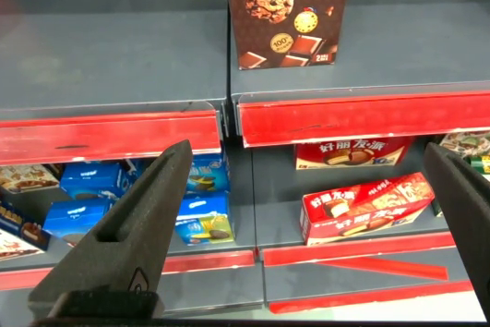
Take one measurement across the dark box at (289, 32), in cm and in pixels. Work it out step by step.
True size ≈ 10.3 cm
Endpoints: (233, 32), (340, 32)
Size in pixels = 340 - 233 = 107 px
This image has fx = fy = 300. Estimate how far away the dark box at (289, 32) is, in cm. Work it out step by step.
Distance = focal length * true size / size in pixels = 300 * 10.3 / 107 = 28.9 cm
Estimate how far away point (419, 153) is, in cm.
75.0
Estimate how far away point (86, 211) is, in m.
0.504
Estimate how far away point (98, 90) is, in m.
0.281
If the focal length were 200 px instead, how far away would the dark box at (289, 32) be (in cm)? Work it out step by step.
Distance = focal length * true size / size in pixels = 200 * 10.3 / 107 = 19.3 cm
